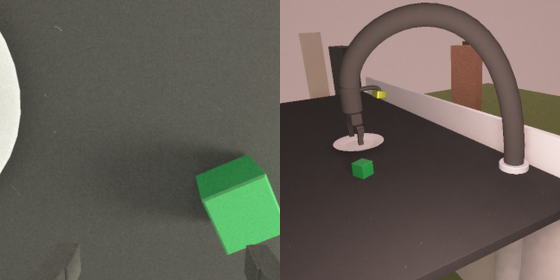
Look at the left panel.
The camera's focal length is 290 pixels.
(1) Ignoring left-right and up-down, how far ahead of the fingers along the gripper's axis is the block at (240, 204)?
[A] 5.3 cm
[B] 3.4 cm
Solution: A
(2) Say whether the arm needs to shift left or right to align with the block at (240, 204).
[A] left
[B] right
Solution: B
